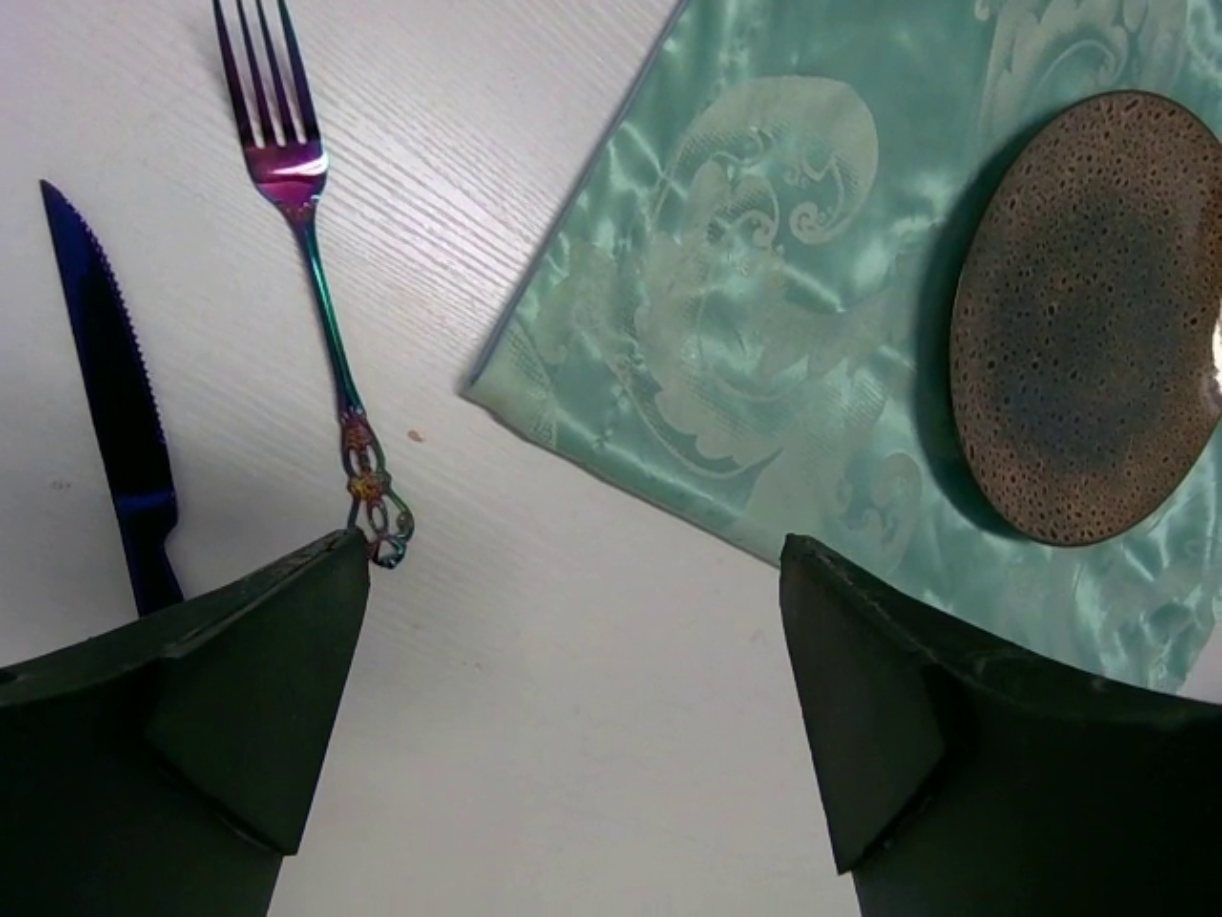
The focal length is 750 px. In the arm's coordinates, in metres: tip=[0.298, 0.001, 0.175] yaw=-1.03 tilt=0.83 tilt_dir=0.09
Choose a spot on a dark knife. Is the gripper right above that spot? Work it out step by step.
Dark knife: at (125, 419)
Spot straight below the gripper: (412, 448)
Offset right in the picture ≈ -0.097 m
Offset up in the picture ≈ 0.016 m
Picture right, in the arm's axes = (cos(yaw), sin(yaw)) = (cos(-1.03), sin(-1.03)) = (0.515, -0.857)
Picture up, in the arm's axes = (-sin(yaw), cos(yaw)) = (0.857, 0.515)
Move = offset right × picture right + offset up × picture up = -0.097 × (0.515, -0.857) + 0.016 × (0.857, 0.515) = (-0.036, 0.091) m
Goal = tip + move = (0.298, 0.001) + (-0.036, 0.091) = (0.262, 0.092) m
Length of the move = √((-0.036)² + 0.091²) = 0.098 m
Lined up (within 0.02 m)? 0.098 ≥ 0.02, so no
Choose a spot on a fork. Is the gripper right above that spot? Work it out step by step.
Fork: at (287, 161)
Spot straight below the gripper: (412, 448)
Offset right in the picture ≈ -0.040 m
Offset up in the picture ≈ 0.104 m
Picture right, in the arm's axes = (cos(yaw), sin(yaw)) = (cos(-1.03), sin(-1.03)) = (0.515, -0.857)
Picture up, in the arm's axes = (-sin(yaw), cos(yaw)) = (0.857, 0.515)
Move = offset right × picture right + offset up × picture up = -0.040 × (0.515, -0.857) + 0.104 × (0.857, 0.515) = (0.069, 0.088) m
Goal = tip + move = (0.298, 0.001) + (0.069, 0.088) = (0.367, 0.089) m
Length of the move = √(0.069² + 0.088²) = 0.112 m
Lined up (within 0.02 m)? 0.112 ≥ 0.02, so no
